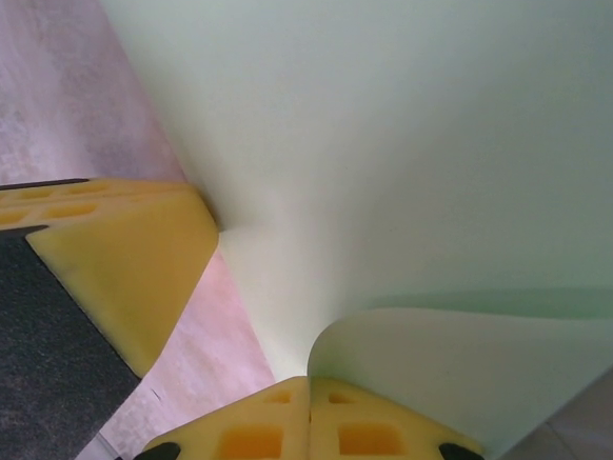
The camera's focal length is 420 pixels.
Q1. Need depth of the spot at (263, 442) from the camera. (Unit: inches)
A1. 2.8in

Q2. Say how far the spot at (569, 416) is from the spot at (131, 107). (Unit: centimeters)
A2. 12.3cm

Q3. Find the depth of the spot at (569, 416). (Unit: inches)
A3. 2.3in

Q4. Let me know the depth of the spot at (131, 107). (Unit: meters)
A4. 0.118m

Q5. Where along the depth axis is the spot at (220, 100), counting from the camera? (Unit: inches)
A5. 3.5in

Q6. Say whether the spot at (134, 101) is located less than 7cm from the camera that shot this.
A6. No

